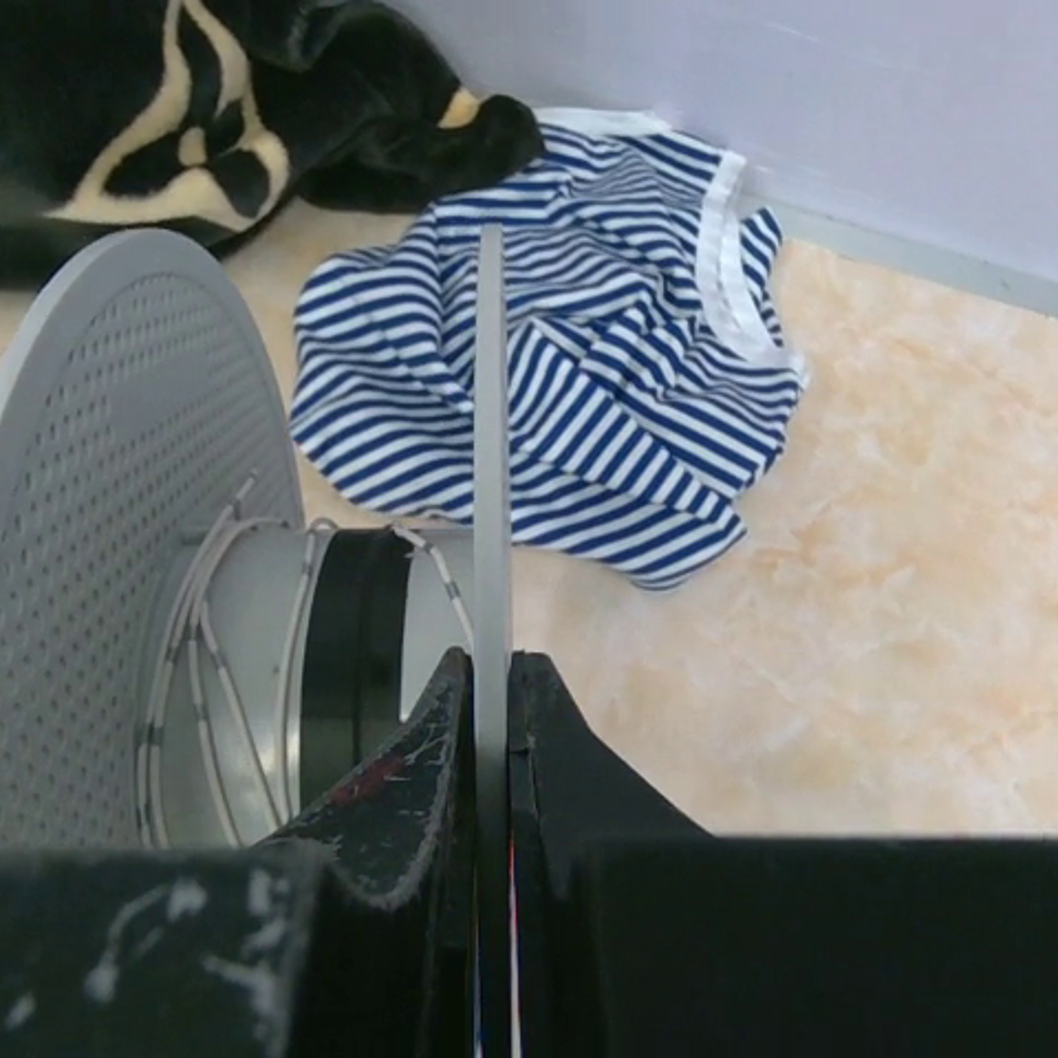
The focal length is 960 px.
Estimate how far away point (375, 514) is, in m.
0.441
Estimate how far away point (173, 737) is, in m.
0.163
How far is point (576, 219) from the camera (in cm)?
47.2
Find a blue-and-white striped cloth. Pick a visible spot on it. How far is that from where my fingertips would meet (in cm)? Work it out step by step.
Where the fingertips would meet: pixel (506, 667), depth ~ 14.9 cm
Blue-and-white striped cloth: pixel (657, 369), depth ~ 42.8 cm
Ahead = object depth - fingertip depth = 42.8 - 14.9 = 27.9 cm
Right of the fingertips ~ 6.1 cm
Down from the fingertips ~ -9.5 cm
Distance = sqrt(ahead**2 + right**2 + down**2) = sqrt(27.9**2 + 6.1**2 + (-9.5)**2) = 30.1 cm
